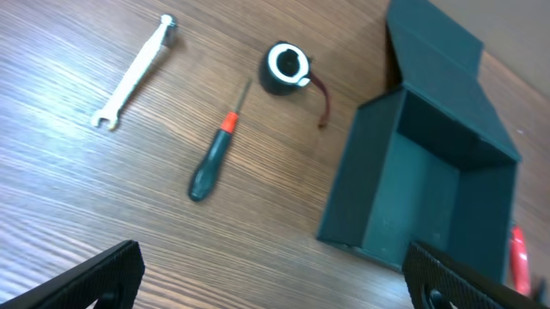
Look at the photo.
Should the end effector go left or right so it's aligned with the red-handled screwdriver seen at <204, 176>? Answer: left
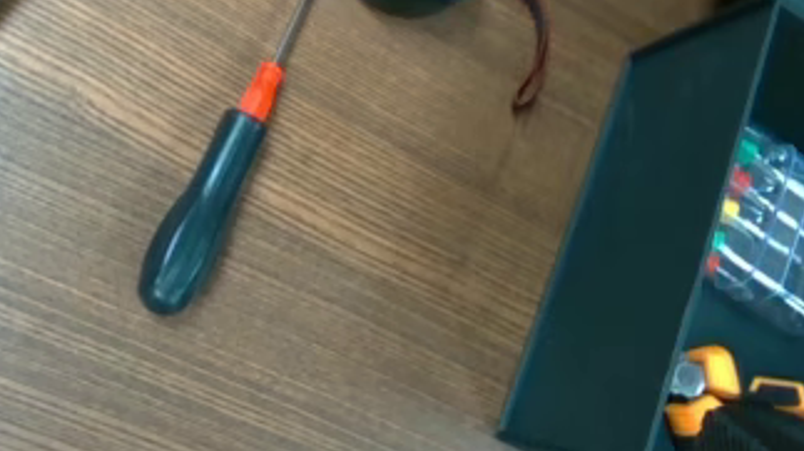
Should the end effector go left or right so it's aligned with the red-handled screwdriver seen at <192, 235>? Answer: left
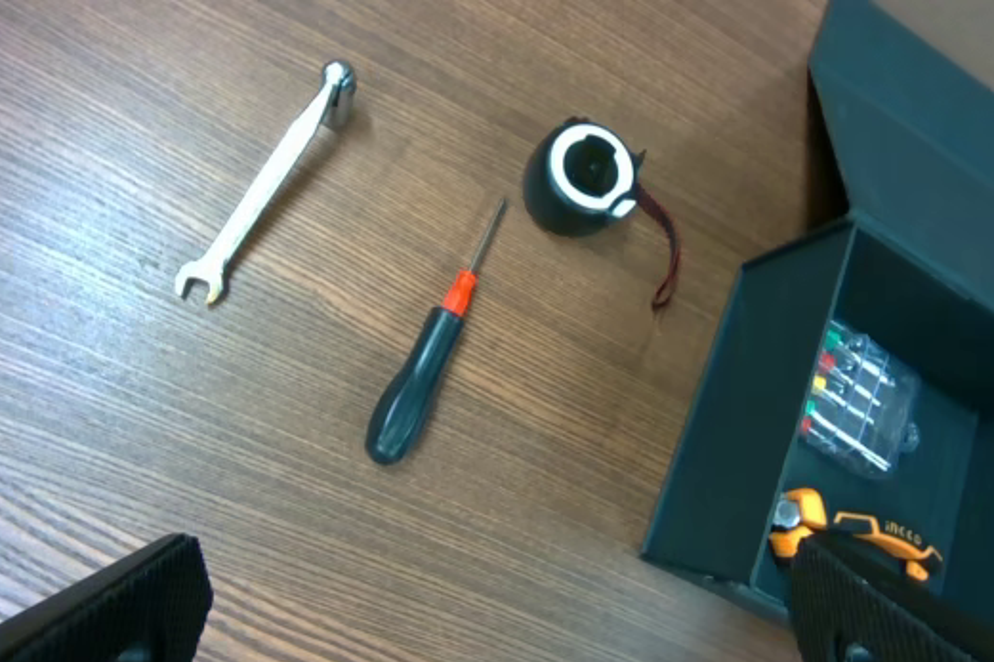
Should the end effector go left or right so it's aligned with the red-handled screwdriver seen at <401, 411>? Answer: left
